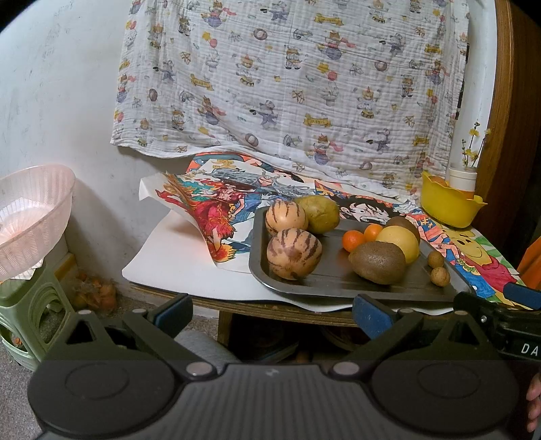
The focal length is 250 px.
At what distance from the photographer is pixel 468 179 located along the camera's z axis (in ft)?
1.56

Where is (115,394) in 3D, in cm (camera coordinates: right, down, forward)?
(-3.7, 3.8, 4.2)

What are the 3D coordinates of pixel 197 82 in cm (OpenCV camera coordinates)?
(-19.3, -38.8, 53.7)

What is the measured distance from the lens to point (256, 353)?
439 millimetres

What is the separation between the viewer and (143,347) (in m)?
0.07

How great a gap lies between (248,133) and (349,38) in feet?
1.22

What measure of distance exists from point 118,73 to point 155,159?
1.011ft

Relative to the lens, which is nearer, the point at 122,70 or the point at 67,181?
the point at 122,70

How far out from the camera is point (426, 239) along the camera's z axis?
0.41m

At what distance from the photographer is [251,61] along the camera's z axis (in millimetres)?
511

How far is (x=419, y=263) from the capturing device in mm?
340

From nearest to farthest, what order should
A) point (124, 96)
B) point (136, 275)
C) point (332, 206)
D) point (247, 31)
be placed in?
point (136, 275) < point (332, 206) < point (247, 31) < point (124, 96)

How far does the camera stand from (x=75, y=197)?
0.70 metres

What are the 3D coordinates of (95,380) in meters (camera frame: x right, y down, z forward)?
(-0.046, 0.037, 0.044)

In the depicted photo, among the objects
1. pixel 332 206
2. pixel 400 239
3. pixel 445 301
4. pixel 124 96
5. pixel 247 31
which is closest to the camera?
pixel 445 301

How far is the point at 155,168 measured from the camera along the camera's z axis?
2.173 ft

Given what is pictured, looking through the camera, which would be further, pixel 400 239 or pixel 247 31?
pixel 247 31

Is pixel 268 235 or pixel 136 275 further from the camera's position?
pixel 268 235

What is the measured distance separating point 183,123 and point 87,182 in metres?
0.43

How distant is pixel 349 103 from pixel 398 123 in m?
0.15

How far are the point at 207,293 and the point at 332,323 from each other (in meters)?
0.12

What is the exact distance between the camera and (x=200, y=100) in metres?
0.56

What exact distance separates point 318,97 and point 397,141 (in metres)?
0.25
